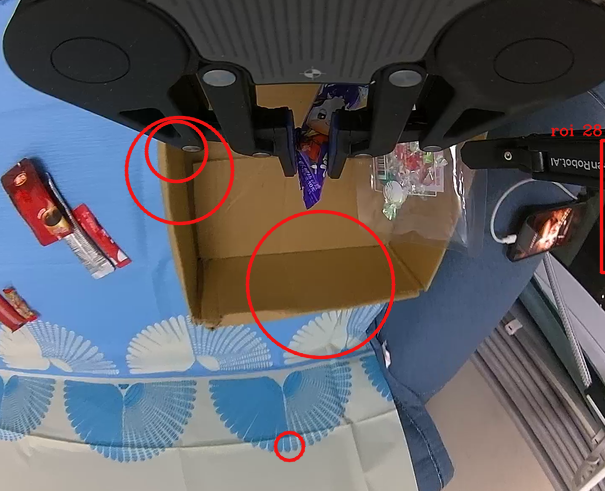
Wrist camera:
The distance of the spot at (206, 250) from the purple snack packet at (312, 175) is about 276 mm.
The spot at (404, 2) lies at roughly 36 mm from the camera.
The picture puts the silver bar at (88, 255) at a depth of 349 mm.
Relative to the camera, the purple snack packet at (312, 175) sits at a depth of 133 mm.
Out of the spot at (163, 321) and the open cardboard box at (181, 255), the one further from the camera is the spot at (163, 321).
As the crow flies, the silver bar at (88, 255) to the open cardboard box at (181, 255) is 197 mm.
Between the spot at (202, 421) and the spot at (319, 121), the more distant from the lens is the spot at (202, 421).
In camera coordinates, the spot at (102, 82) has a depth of 51 mm.
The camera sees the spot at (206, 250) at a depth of 378 mm.
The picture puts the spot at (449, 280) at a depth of 420 mm.
